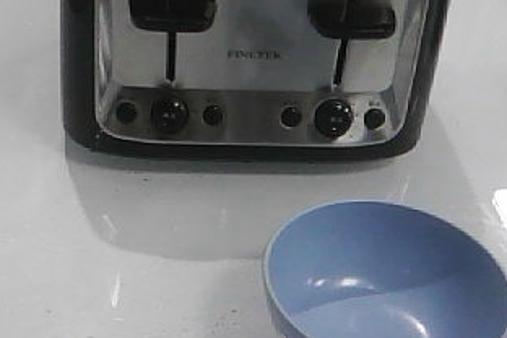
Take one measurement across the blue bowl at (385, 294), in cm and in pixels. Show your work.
Actual size ≈ 13.3 cm
Edge pixels: (264, 258), (506, 336)
Apparent size = √((506 − 264)² + (336 − 258)²) = 254 px
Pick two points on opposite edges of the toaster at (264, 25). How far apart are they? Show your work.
Actual size ≈ 25.5 cm
Edge pixels: (60, 25), (442, 25)
Apparent size = 442 − 60 = 382 px
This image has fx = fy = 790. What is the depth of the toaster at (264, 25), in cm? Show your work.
Depth = focal length × actual size ÷ apparent size = 790 × 25.5 ÷ 382 = 52.7 cm
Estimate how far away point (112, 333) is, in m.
0.464
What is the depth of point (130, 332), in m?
0.466
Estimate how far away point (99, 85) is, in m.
0.545
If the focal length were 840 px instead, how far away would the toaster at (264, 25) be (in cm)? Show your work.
Depth = focal length × actual size ÷ apparent size = 840 × 25.5 ÷ 382 = 56.1 cm
